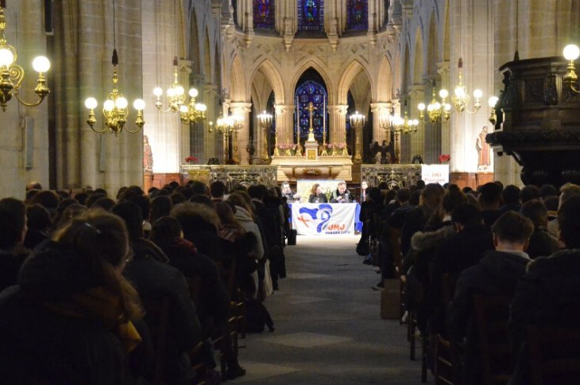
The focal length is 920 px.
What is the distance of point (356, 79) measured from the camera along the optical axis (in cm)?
5461

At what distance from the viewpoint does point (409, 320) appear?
8.62m

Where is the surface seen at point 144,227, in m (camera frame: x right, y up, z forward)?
(-1.12, -0.27, 7.19)

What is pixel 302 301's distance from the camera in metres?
12.6

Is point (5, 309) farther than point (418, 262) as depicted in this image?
No

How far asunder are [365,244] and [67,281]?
14.8 m

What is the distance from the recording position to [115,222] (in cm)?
370

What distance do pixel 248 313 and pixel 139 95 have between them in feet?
36.0

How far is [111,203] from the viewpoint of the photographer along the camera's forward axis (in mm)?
7197

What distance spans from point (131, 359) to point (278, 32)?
48755mm

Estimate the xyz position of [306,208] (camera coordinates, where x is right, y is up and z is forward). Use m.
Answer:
(0.44, -0.42, 24.59)

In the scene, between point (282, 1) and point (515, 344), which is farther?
point (282, 1)

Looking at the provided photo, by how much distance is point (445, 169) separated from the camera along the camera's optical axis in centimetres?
2548

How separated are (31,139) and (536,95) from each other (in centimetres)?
726

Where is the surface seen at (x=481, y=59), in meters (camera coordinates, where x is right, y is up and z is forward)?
(5.34, 3.73, 25.42)

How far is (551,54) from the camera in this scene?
1792 centimetres

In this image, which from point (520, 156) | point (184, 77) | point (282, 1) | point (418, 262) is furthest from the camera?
point (282, 1)

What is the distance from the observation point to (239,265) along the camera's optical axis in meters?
8.81

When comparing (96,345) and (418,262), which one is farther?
(418,262)

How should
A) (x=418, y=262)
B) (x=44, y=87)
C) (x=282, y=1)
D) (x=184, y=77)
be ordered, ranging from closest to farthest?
(x=418, y=262), (x=44, y=87), (x=184, y=77), (x=282, y=1)

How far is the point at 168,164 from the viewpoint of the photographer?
26.5m

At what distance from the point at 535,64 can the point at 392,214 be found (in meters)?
3.67

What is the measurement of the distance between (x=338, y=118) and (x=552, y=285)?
1913 inches
